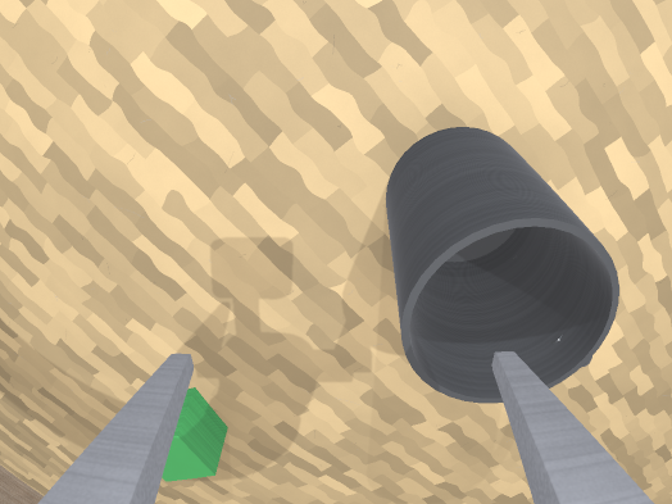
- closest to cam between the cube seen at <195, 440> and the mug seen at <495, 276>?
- the mug
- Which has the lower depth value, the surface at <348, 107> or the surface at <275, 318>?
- the surface at <348, 107>
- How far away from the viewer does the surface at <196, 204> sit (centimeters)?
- 27.2 cm
